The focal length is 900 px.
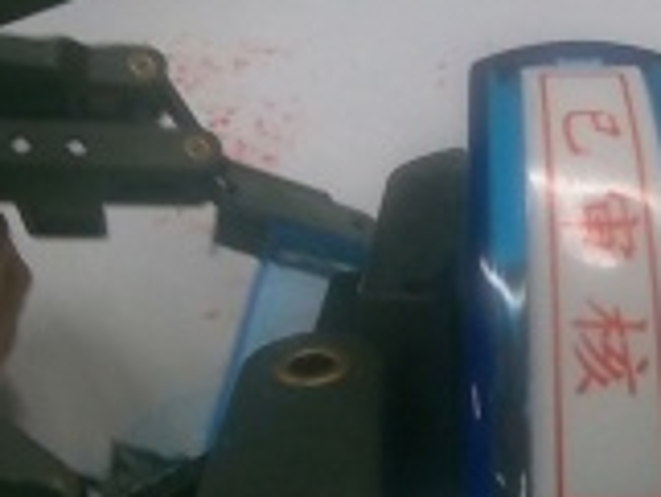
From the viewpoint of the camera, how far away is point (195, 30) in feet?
1.394

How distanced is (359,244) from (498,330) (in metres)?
0.116

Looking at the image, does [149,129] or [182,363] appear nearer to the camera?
[149,129]

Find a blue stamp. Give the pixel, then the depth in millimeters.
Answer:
(613, 326), 74 millimeters

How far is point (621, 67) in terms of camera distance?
3.53 inches

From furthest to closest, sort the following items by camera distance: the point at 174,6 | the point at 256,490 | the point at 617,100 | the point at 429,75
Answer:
the point at 174,6, the point at 429,75, the point at 617,100, the point at 256,490

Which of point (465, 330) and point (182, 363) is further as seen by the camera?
point (182, 363)

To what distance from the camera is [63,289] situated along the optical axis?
31.0cm

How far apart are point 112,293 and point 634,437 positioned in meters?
0.250

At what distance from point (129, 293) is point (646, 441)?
0.247 meters

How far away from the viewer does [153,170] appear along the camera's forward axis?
0.192 meters

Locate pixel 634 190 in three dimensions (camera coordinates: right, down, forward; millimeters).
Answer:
(28, -5, 79)

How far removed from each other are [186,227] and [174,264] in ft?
0.059

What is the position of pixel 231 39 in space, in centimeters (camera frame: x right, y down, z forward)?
(-4.3, -9.5, 41.2)

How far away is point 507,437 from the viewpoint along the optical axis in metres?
0.073

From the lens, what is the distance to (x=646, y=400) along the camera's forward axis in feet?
0.234

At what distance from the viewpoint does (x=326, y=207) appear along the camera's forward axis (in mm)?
194

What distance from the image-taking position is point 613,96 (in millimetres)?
87
